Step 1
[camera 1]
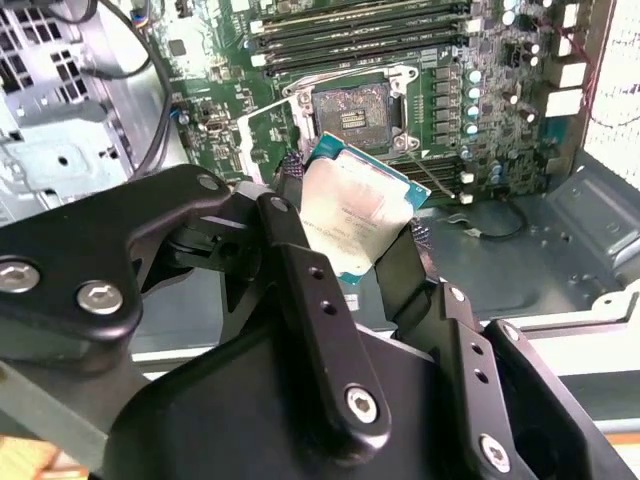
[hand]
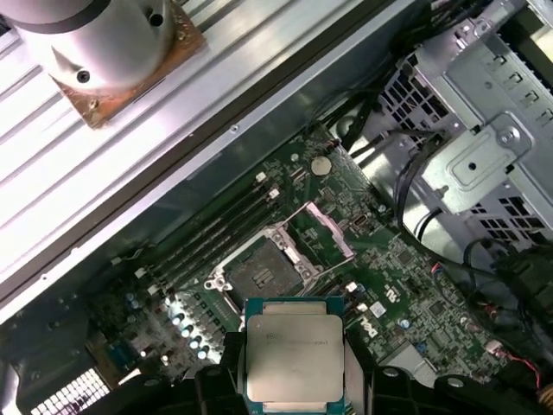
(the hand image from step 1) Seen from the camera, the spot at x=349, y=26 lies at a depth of one hundred ninety-nine millimetres.
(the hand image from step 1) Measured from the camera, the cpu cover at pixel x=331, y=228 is three hundred twenty-eight millimetres away.
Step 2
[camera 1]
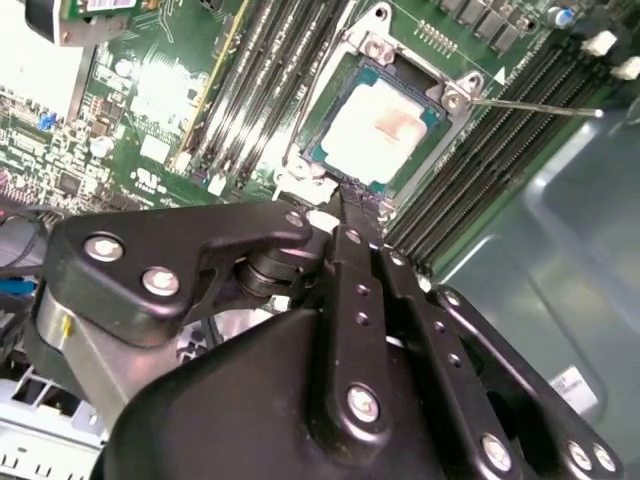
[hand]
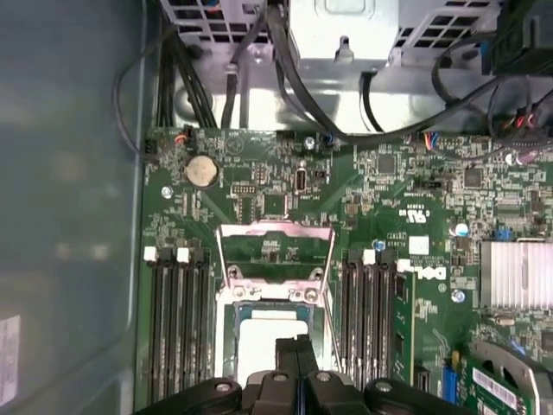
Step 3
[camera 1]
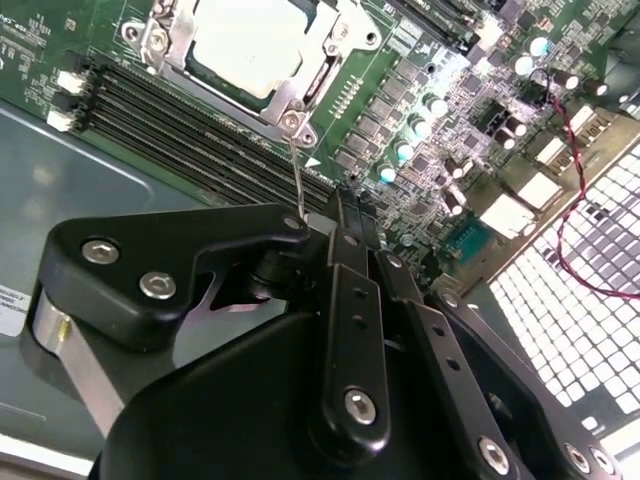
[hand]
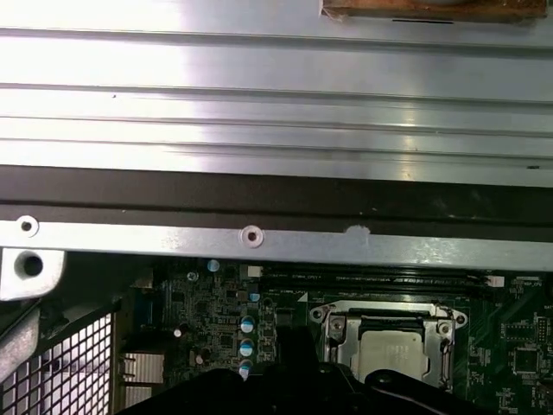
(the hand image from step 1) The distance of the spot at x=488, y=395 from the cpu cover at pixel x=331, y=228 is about two hundred thirty-three millimetres.
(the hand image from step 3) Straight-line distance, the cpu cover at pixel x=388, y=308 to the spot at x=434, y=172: one hundred eight millimetres.
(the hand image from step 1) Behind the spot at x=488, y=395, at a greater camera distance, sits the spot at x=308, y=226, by two hundred forty-three millimetres.
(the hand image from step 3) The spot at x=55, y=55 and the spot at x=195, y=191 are two hundred forty-nine millimetres apart.
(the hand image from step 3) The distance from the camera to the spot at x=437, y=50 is two hundred forty-eight millimetres.
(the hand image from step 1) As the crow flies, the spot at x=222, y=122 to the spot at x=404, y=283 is two hundred forty-five millimetres.
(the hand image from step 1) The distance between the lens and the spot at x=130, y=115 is three hundred sixty-eight millimetres.
